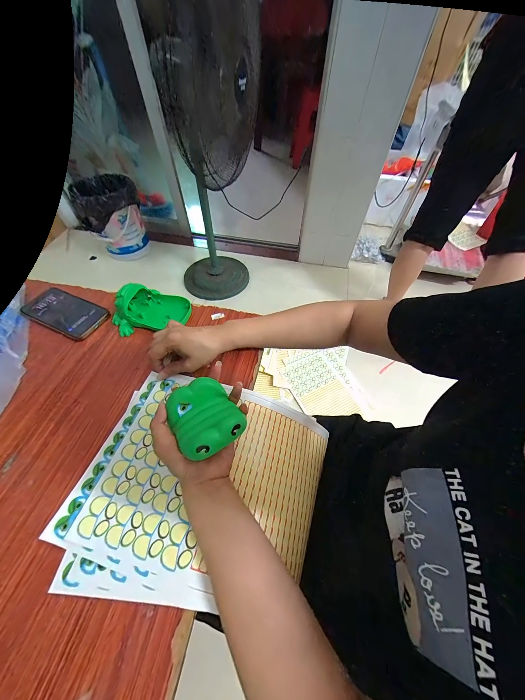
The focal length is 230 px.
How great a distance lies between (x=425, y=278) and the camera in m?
1.38

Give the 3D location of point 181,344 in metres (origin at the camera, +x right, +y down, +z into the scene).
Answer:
(-0.117, -0.008, 0.333)

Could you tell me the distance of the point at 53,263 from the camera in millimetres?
1418

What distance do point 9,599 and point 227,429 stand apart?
10.56 inches

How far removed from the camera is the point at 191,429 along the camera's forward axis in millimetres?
255

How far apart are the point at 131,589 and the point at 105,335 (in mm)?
356

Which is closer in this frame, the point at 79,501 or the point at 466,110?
the point at 79,501

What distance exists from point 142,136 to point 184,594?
1.78 meters

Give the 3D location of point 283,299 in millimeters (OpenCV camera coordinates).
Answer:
(121, -285, 1307)

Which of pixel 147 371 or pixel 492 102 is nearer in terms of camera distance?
pixel 147 371

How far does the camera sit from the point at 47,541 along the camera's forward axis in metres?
0.25

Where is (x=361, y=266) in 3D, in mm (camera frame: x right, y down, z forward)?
(618, -525, 1453)

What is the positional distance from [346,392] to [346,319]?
2.240 feet

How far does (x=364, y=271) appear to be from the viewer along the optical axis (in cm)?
140.7

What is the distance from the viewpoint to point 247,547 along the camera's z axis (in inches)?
8.88

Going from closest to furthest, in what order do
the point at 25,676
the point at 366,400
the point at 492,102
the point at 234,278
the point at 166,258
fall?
the point at 25,676
the point at 492,102
the point at 366,400
the point at 234,278
the point at 166,258

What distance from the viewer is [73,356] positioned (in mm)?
393

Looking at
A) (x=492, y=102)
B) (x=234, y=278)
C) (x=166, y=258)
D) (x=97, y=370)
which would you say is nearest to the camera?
(x=97, y=370)

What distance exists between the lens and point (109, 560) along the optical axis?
245mm

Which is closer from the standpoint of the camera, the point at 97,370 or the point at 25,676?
the point at 25,676

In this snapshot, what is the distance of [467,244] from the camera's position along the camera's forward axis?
144.1cm

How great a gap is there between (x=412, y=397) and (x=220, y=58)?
116.7cm

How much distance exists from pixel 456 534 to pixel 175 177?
5.613 feet
